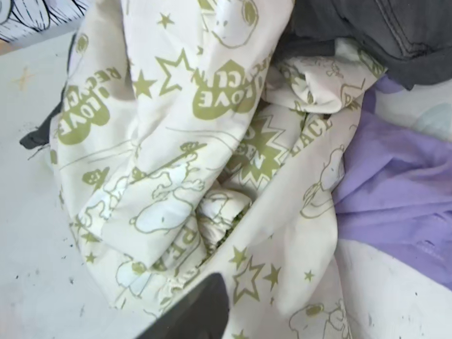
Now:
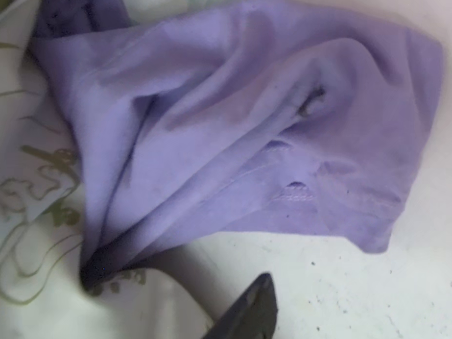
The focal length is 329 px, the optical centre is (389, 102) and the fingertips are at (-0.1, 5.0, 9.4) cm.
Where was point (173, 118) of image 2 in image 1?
[411, 176]
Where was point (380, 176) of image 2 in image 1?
out of view
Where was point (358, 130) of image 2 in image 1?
out of view
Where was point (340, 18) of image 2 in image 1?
out of view
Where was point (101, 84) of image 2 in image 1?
[380, 142]
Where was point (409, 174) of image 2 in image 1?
out of view
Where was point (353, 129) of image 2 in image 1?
out of view
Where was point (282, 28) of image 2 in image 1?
out of view
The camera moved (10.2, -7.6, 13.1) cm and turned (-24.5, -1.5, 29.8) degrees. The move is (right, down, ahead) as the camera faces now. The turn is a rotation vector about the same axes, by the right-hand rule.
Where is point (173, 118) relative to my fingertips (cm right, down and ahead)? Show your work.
Match in image 1: (411, 176)
Lens distortion: small
With the camera's turn undone = (411, 176) rotated by (24.5, 1.5, -29.8) degrees = (417, 16)
Disparity in x = 417 − 173 = 244 px
Pixels from centre = 417 − 389 = 28 px
Depth = (focal length × move right − pixels from centre × move ahead) / disparity = (329 × 10.2 − 28 × 13.1) / 244 = (3355.8 − 366.8) / 244 = 2989 / 244 = 12.2 cm
Right of the camera = (x − centre x) × depth / focal length = (173 − 389) × 12.2 / 329 = -8.0 cm
Down from the camera = (y − centre y) × depth / focal length = (118 − 102) × 12.2 / 329 = 0.6 cm
Offset = (right, down, depth) − fingertips = (-8.0, 0.6, 12.2) − (-0.1, 5.0, 9.4) = (-7.9, -4.4, 2.8) cm
Is that point where the fingertips would close? no
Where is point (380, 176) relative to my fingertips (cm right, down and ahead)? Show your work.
Match in image 1: out of view, so can't triangulate
Depth ≈ 12.5 cm
Right of the camera ≈ -0.3 cm
Down from the camera ≈ 2.6 cm
Offset = (right, down, depth) − fingertips = (-0.3, 2.6, 12.5) − (-0.1, 5.0, 9.4) = (-0.2, -2.4, 3.1) cm
Is that point where the fingertips would close? no
